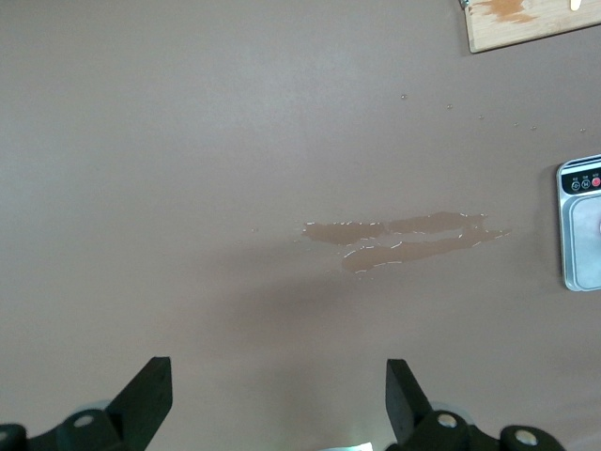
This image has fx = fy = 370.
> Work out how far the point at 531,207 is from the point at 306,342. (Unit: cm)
41.2
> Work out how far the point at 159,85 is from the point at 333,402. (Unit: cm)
58.0
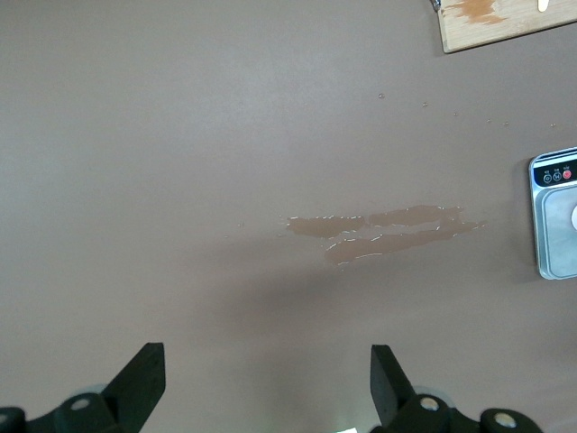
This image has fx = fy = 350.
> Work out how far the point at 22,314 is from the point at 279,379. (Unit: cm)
46.2
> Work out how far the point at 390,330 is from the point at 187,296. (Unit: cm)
35.4
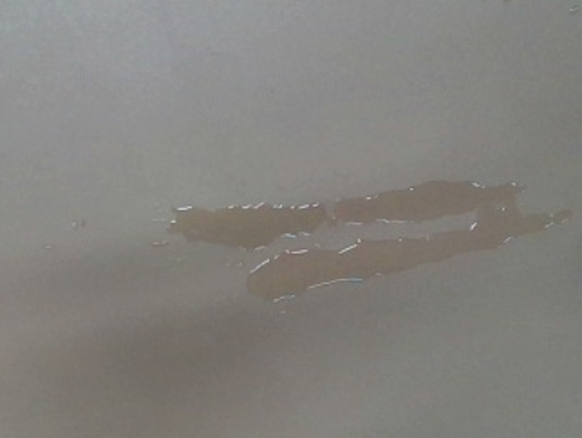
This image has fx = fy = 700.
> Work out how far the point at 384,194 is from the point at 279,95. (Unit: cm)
11.6
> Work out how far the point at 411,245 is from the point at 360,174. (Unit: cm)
7.3
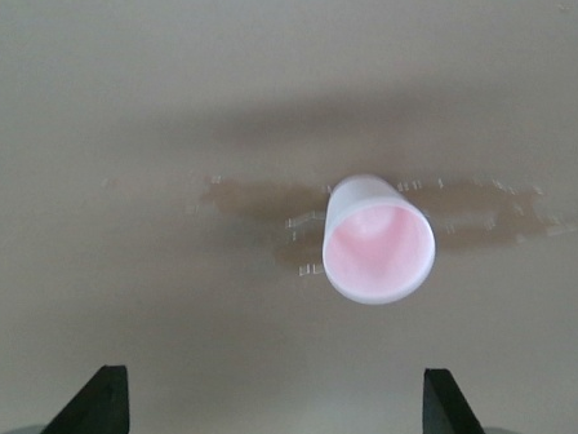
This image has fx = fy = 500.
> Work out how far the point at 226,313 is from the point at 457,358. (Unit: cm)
22.3
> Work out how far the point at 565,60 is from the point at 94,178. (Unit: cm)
38.0
